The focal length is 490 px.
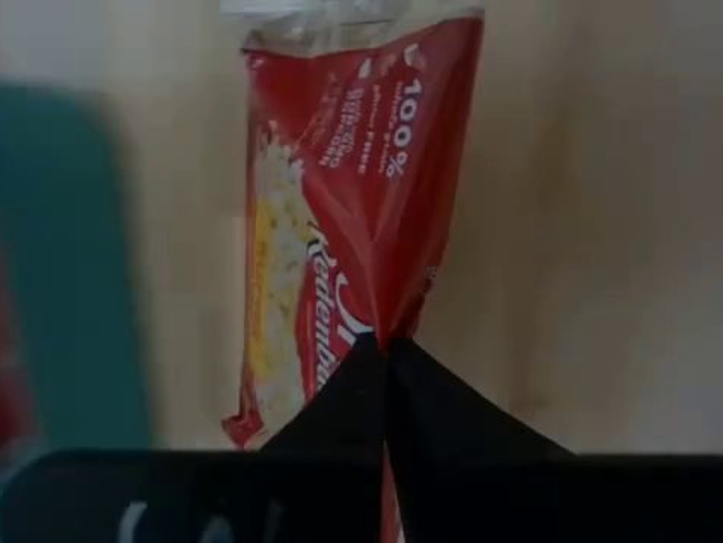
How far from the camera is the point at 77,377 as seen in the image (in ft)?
0.77

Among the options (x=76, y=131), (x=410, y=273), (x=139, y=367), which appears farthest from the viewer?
(x=139, y=367)

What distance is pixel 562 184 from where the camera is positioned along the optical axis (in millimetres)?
146

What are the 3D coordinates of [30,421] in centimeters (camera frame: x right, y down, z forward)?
(-15.0, 6.8, 21.4)

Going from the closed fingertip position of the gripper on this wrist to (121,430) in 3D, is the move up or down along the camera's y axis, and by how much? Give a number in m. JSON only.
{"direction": "down", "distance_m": 0.069}

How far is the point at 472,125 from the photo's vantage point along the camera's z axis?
15.4cm

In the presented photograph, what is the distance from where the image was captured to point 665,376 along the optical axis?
146 millimetres

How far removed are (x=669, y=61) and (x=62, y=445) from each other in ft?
0.93

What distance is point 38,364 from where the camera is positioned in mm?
215

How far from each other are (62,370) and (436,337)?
0.18 m

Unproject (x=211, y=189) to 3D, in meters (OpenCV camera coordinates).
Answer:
(-0.067, -0.037, 0.215)

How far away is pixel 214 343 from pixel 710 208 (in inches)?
8.07

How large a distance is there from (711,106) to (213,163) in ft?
0.58

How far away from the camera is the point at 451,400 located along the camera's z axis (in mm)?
73

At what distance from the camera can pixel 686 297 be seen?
0.14 metres

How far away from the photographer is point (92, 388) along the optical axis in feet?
0.80

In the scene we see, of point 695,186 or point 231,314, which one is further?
point 231,314

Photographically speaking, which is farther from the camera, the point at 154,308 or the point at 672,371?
the point at 154,308

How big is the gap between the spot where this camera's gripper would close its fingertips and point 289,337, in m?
0.04

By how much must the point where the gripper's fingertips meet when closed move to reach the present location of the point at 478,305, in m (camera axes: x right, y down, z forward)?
(0.034, -0.008, 0.059)

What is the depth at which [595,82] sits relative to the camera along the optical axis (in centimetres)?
13.5

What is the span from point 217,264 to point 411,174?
0.505 ft

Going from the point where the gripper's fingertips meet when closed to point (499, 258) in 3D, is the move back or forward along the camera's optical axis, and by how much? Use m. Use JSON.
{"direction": "forward", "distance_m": 0.051}

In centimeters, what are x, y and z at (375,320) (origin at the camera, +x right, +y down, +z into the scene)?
(0.3, 1.0, 9.7)

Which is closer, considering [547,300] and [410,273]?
[410,273]

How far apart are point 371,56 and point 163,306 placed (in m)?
0.19

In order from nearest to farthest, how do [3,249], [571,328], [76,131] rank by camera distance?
[571,328]
[3,249]
[76,131]
